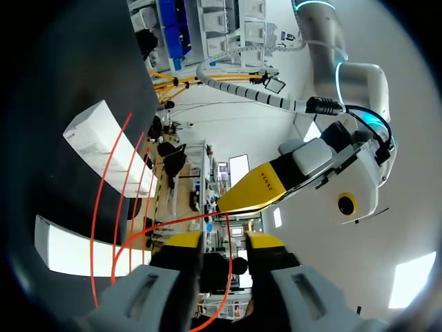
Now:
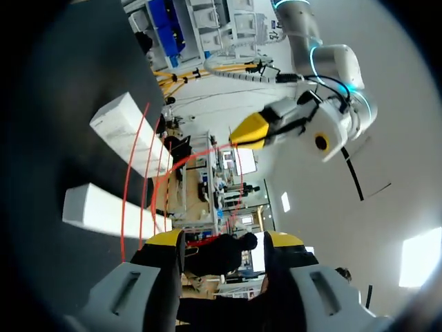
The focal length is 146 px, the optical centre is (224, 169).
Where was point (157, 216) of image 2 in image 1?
[133, 250]
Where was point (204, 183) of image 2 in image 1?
[196, 192]
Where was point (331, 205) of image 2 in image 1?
[325, 225]
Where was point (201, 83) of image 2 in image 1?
[203, 89]
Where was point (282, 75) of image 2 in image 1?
[317, 102]
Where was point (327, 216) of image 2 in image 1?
[319, 235]
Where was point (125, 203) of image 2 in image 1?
[93, 241]
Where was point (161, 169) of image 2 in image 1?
[142, 192]
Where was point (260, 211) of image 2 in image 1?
[251, 224]
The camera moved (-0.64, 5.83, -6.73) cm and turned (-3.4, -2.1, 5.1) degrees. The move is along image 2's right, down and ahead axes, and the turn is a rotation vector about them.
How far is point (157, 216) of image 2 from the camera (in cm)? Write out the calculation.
Same point in image 1: (133, 250)
Lens distortion: too large to triangulate
Depth ~ 31.4 cm
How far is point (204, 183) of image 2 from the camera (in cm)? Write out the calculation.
Same point in image 1: (196, 192)
Lens distortion: small
Corrected for the turn = (196, 192) rotated by (3.4, 2.1, -5.1) degrees = (203, 185)
Parallax in y = 185 - 183 = 2 px, too small to triangulate
Depth ~ 418.1 cm
